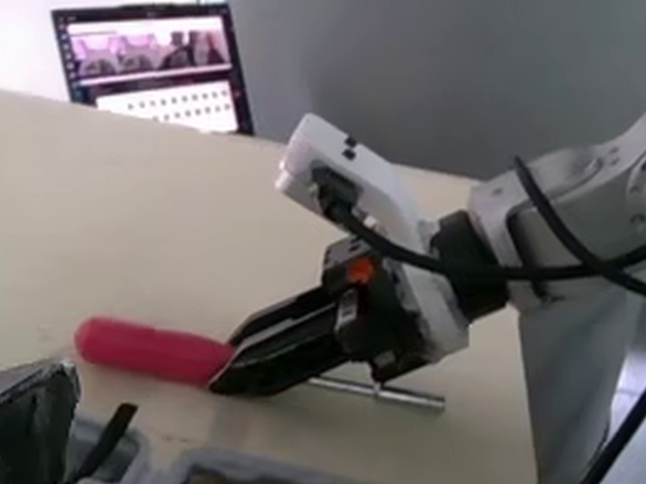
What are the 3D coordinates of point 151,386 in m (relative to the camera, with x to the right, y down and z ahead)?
(-0.075, 0.064, 0.421)

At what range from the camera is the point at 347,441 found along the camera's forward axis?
40.4 cm

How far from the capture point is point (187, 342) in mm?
432

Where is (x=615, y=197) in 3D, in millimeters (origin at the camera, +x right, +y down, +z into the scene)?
(115, -17, 380)

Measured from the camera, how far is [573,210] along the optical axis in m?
0.387

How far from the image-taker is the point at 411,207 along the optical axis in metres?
0.406

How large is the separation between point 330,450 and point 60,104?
473 mm

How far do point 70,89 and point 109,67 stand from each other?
64 millimetres

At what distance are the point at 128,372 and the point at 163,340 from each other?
0.82 inches

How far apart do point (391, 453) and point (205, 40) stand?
2.916ft

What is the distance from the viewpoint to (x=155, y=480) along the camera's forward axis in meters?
0.333

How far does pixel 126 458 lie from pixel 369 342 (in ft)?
0.354

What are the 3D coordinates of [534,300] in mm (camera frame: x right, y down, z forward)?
(90, 26, 411)

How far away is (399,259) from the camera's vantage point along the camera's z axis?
0.380 m

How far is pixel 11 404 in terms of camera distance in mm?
84

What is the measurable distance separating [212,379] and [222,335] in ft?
0.164

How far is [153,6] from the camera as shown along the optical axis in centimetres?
115.3

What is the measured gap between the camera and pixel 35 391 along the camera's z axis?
0.091m
